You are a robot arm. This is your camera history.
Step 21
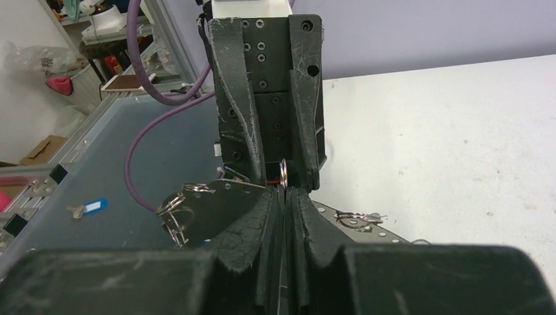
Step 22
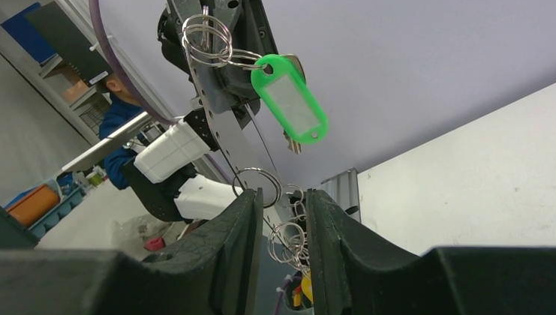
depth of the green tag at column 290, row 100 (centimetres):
15.2
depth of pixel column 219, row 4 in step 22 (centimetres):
22.6
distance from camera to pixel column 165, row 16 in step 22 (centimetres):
32.7
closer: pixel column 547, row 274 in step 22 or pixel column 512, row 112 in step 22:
pixel column 547, row 274 in step 22
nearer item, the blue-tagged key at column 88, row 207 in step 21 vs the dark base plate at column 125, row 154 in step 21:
blue-tagged key
